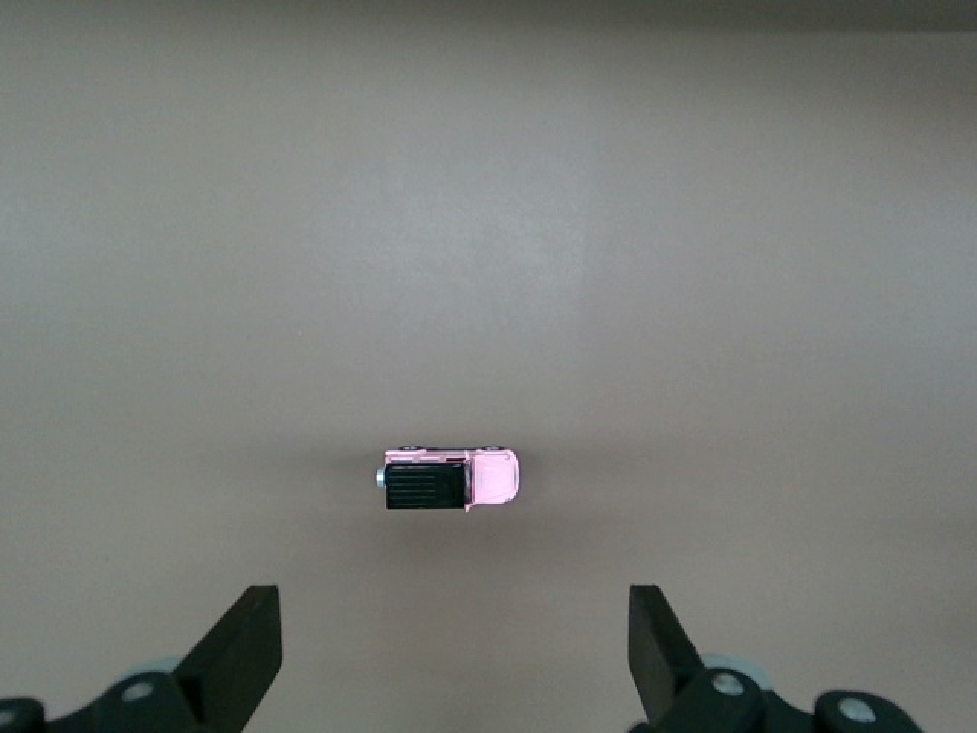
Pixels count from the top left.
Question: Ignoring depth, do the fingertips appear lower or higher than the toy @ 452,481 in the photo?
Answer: The fingertips are lower in the photo.

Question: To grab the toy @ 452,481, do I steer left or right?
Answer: The side of the gripper that the toy @ 452,481 is on is the left.

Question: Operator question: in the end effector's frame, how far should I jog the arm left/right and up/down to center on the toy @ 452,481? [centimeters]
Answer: The sideways and vertical offset from the gripper's axis to the toy @ 452,481 is 3 cm to the left and 7 cm down.

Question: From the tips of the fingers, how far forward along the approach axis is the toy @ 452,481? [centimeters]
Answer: The fingertips would draw level with the toy @ 452,481 after a forward move of 36 cm.

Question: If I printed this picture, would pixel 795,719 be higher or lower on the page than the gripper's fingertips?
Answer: Pixel 795,719 is lower in the picture.

